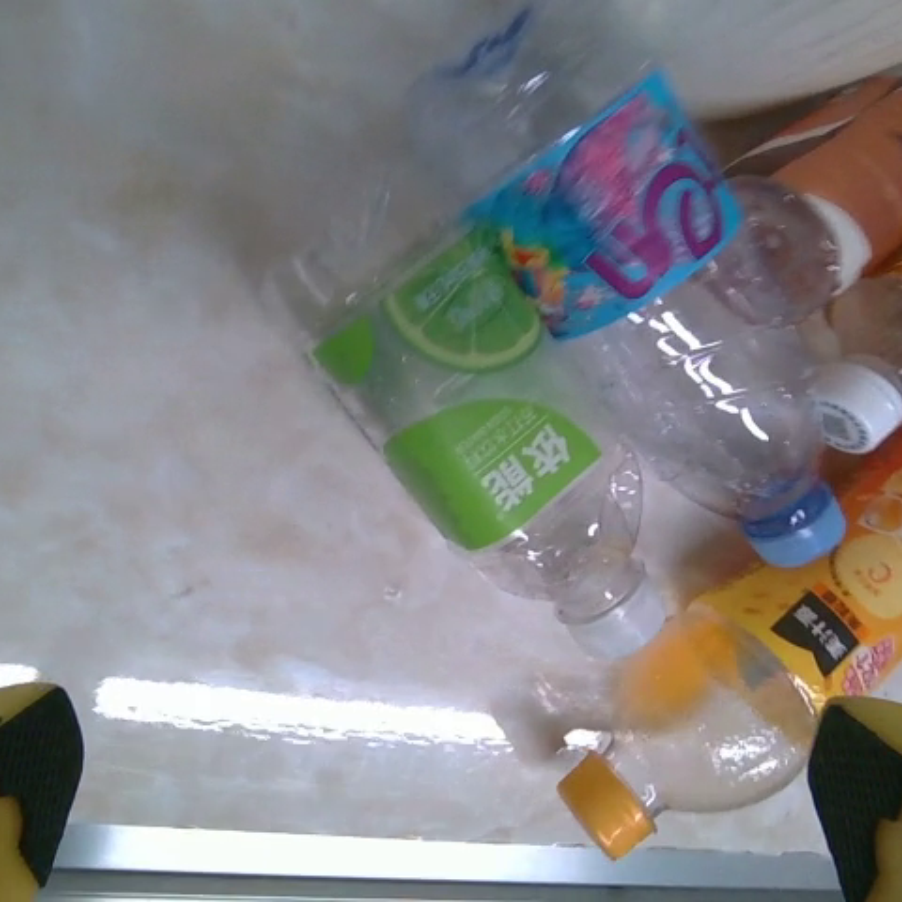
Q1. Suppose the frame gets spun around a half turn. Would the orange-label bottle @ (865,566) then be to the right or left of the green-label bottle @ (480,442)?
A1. Left

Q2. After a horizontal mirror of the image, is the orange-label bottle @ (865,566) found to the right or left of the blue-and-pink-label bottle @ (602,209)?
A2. Left

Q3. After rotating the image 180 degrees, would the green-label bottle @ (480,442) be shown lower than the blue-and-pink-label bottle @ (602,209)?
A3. No

